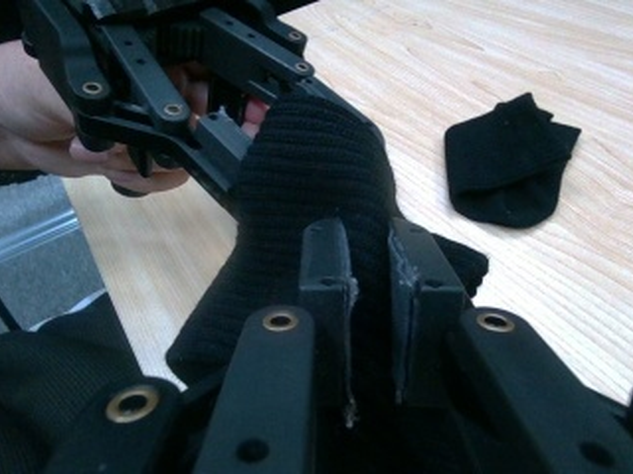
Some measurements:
Measured from the camera, the farther of the spot at <240, 153> and the sock at <315, 188> is the spot at <240, 153>.
The distance between the lens and the spot at <628, 194> is twenty-eight centimetres.
The distance from the camera to the spot at <436, 332> is eight centimetres.
As the crow flies, the spot at <436, 332> to the spot at <319, 236> is three centimetres.
Of the spot at <277, 24> and the spot at <48, 220>, the camera is farther from the spot at <48, 220>.
The real-world distance between the spot at <240, 153> and the sock at <315, 188> is approximately three centimetres.
In the comparison between the spot at <84, 281> and the spot at <319, 236>, the closer to the camera is the spot at <319, 236>.
